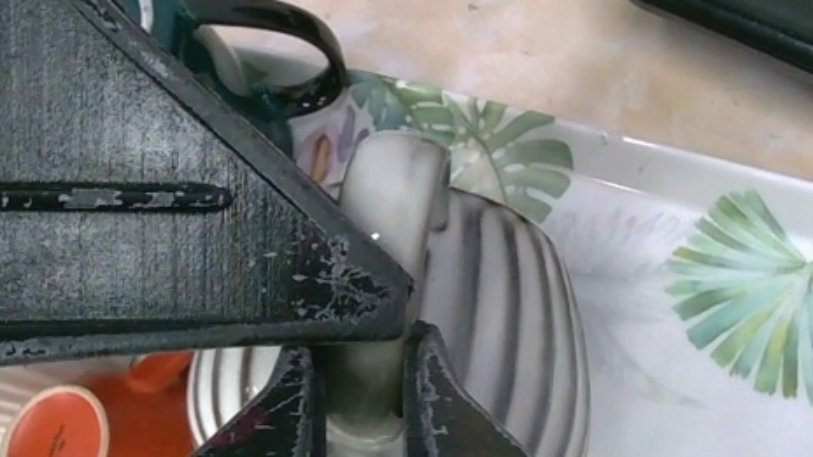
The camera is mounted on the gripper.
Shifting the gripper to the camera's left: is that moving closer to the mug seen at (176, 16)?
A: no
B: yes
B
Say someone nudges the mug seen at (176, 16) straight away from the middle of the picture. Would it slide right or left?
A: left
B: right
A
